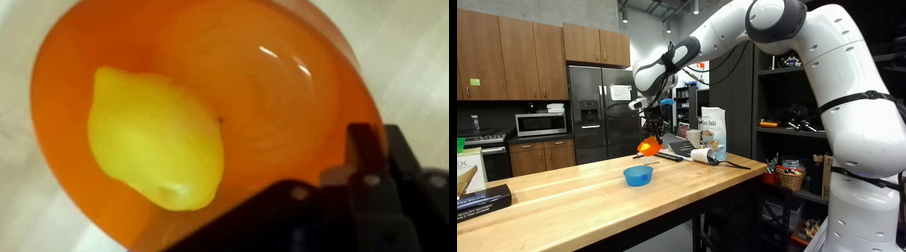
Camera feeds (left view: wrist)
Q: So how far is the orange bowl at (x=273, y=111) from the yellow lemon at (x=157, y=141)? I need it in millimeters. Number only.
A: 48
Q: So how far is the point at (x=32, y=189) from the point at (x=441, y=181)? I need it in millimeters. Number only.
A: 262
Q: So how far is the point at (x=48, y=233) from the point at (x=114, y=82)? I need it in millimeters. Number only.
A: 168
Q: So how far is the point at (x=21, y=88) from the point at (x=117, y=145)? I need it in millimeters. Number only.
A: 140
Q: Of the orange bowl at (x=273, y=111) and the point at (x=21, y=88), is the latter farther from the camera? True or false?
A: True
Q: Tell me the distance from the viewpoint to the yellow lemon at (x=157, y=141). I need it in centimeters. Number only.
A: 19.4
